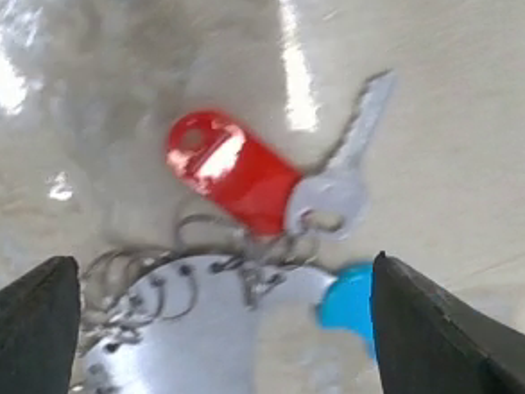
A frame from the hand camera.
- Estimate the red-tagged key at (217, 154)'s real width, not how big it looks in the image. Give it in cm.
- roughly 2.3 centimetres
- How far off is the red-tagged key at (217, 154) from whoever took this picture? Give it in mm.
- 196 millimetres from the camera.
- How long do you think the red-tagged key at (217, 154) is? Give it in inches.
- About 1.6 inches, I think.
